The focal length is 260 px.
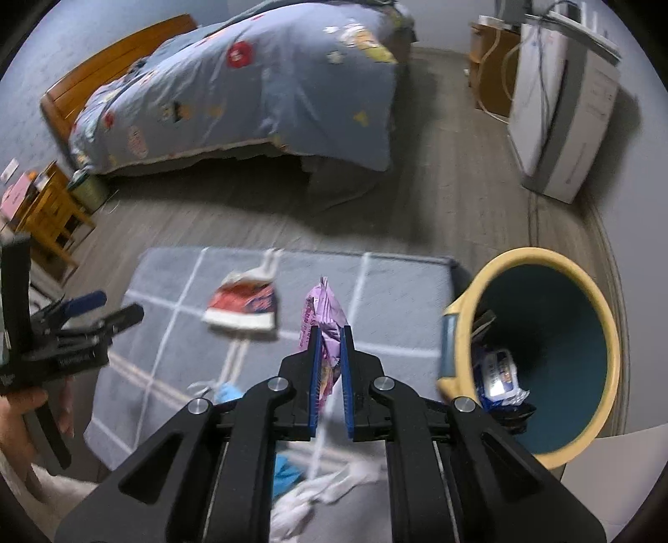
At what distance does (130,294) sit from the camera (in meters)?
0.355

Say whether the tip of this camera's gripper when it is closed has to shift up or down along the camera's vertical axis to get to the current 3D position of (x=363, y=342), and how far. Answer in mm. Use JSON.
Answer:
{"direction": "down", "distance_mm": 37}

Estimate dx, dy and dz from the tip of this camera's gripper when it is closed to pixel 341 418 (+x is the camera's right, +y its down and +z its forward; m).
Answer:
(0.009, 0.108, 0.098)

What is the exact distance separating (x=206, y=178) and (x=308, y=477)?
1038 millimetres

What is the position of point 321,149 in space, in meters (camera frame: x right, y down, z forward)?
(-0.021, -0.268, 0.511)

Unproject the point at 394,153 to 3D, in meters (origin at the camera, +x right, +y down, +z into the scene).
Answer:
(0.220, -0.416, 0.803)

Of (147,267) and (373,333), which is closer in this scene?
(373,333)

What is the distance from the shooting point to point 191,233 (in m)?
0.747

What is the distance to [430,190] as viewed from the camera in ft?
2.258

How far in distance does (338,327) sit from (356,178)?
59.6 centimetres

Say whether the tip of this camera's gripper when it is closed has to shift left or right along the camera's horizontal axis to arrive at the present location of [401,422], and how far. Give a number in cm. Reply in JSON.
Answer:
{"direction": "right", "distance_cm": 1.8}

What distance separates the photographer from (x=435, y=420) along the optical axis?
0.216 ft

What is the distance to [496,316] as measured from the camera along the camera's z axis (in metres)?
0.353

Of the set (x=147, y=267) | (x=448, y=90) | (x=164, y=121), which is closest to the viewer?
(x=147, y=267)

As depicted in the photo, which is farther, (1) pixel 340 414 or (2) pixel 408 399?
(1) pixel 340 414

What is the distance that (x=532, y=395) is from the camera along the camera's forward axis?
304 millimetres

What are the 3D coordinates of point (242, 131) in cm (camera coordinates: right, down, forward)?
(-22.5, -36.2, 55.8)

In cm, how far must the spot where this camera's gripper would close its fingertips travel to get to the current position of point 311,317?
2.1

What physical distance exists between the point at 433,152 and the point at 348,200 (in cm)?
39.2

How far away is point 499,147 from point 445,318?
3.132ft

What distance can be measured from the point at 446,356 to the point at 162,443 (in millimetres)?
234

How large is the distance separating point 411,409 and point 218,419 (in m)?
0.059

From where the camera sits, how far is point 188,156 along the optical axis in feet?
2.317

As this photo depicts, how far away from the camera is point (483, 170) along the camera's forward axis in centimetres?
71.3

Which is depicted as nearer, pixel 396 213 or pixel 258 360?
pixel 258 360

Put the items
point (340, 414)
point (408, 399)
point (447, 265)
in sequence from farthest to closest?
point (447, 265), point (340, 414), point (408, 399)

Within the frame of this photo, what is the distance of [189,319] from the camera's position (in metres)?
0.315
